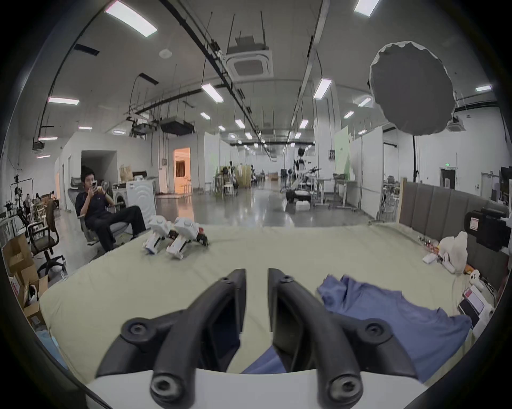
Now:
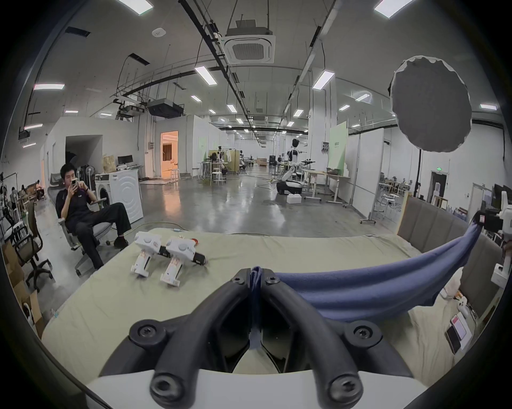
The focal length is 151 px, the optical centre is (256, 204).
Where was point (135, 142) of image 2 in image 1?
[148, 158]
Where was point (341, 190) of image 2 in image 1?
[349, 195]
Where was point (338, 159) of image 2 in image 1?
[343, 164]
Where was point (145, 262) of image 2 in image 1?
[155, 241]
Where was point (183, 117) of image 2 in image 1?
[194, 134]
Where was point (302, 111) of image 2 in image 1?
[306, 121]
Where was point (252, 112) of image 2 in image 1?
[260, 127]
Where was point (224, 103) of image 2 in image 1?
[232, 119]
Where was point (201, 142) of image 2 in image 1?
[212, 158]
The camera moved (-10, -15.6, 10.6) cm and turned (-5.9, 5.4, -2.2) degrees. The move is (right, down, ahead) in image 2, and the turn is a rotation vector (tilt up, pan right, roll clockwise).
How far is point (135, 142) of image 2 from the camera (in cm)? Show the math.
Same point in image 1: (148, 158)
Lens distortion: too large to triangulate
Depth ≈ 504.7 cm
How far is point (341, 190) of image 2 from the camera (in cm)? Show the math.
Same point in image 1: (349, 195)
Lens distortion: too large to triangulate
Depth ≈ 374.1 cm
